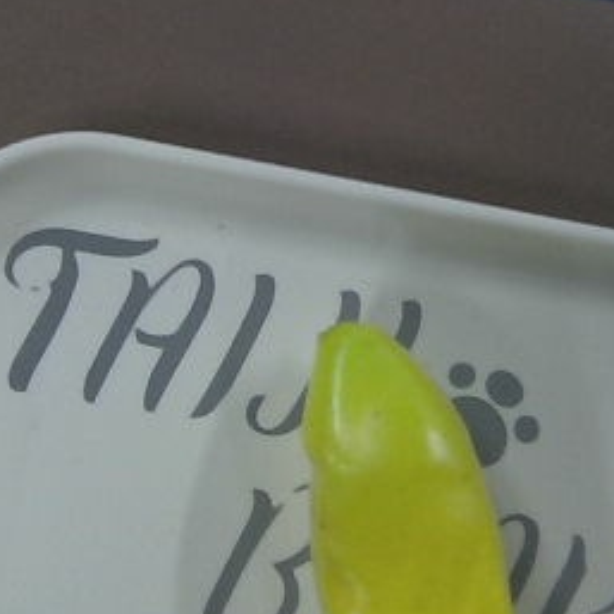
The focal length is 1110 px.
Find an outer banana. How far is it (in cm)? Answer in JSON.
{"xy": [409, 562], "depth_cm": 17.6}
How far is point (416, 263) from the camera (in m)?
0.212
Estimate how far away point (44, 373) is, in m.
0.204
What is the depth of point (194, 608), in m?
0.202
